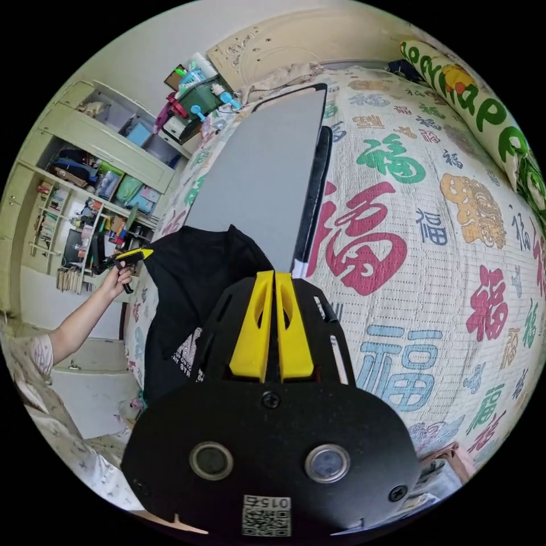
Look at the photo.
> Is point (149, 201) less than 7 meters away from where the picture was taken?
yep
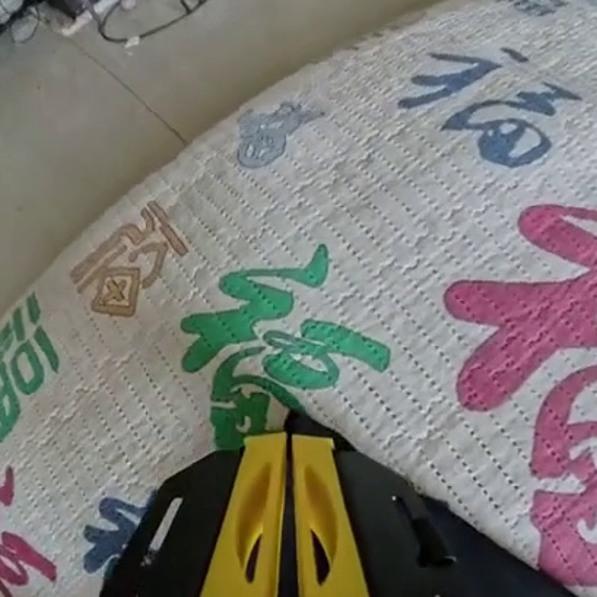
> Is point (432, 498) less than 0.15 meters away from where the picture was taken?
nope
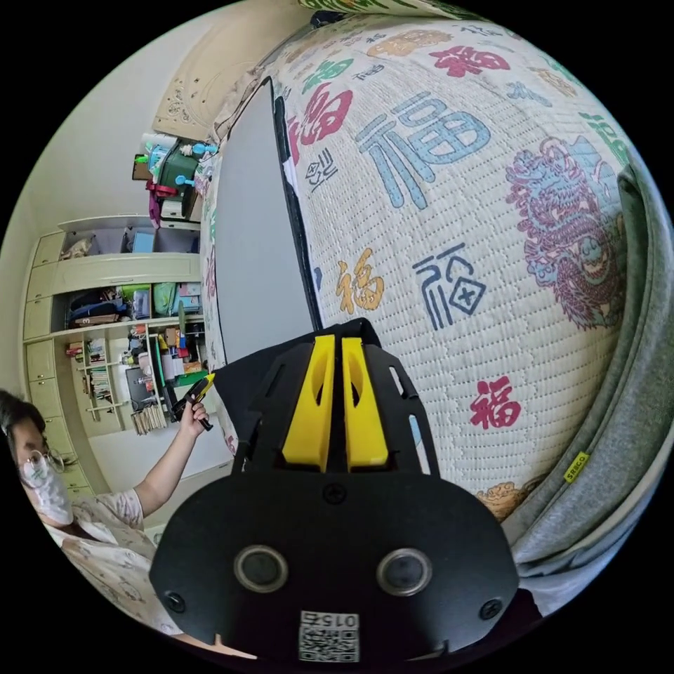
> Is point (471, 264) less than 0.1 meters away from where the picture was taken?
nope
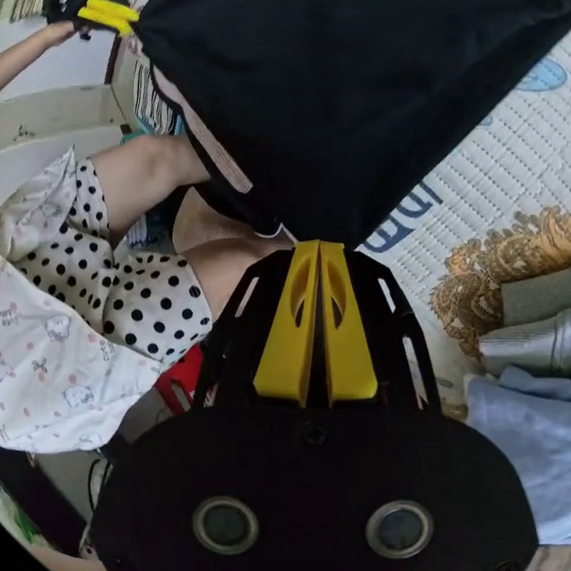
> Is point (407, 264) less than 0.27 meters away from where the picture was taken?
nope
